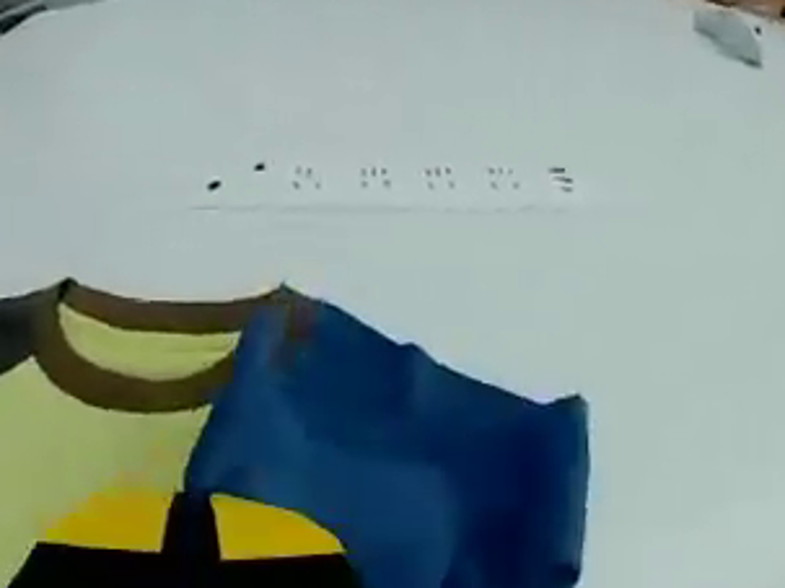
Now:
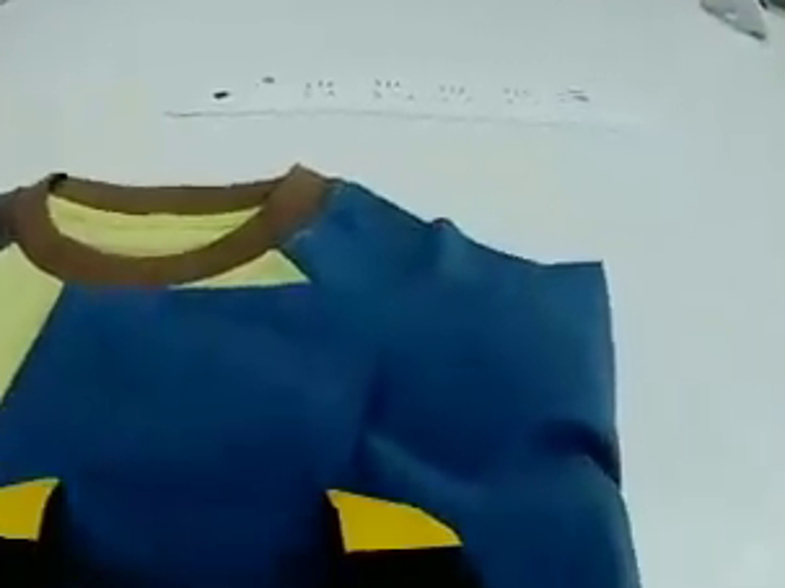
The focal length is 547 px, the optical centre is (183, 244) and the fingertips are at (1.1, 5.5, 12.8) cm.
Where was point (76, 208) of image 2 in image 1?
[85, 321]
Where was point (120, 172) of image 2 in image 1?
[121, 280]
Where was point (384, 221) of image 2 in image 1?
[360, 345]
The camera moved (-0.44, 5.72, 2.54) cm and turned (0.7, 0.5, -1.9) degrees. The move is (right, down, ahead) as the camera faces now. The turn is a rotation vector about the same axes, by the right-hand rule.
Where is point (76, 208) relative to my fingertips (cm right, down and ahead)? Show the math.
Same point in image 1: (85, 321)
Lens distortion: small
Without the rotation = (85, 321) rotated by (-0.7, -0.5, 1.9) degrees = (77, 325)
Parallax in y = 325 - 208 = 117 px
Pixels from centre = 325 - 244 = 81 px
Depth = (focal length · move down - pixels from centre · move ahead) / parallax = (547 · 5.72 - 81 · 2.54) / 117 = (3128.84 - 205.74) / 117 = 2923.1 / 117 = 25.0 cm
Right of the camera = (x - centre x) · depth / focal length = (76 - 183) · 25.0 / 547 = -4.9 cm
Down from the camera = (y - centre y) · depth / focal length = (208 - 244) · 25.0 / 547 = -1.6 cm
From the fingertips = (right, down, depth) - fingertips = (-4.9, -1.6, 25.0) - (1.1, 5.5, 12.8) = (-6.0, -7.1, 12.2) cm
Would the fingertips close on that exact spot? no
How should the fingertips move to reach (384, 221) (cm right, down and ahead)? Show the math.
Same point in image 1: (360, 345)
Lens distortion: small
Without the rotation = (360, 345) rotated by (-0.7, -0.5, 1.9) degrees = (352, 357)
Parallax in y = 357 - 221 = 136 px
Pixels from centre = 357 - 244 = 113 px
Depth = (focal length · move down - pixels from centre · move ahead) / parallax = (547 · 5.72 - 113 · 2.54) / 136 = (3128.84 - 287.02) / 136 = 2841.82 / 136 = 20.9 cm
Right of the camera ≈ 8.1 cm
Down from the camera ≈ -0.9 cm
From the fingertips = (right, down, depth) - fingertips = (8.1, -0.9, 20.9) - (1.1, 5.5, 12.8) = (7.0, -6.4, 8.1) cm
Would the fingertips close on that exact spot? no
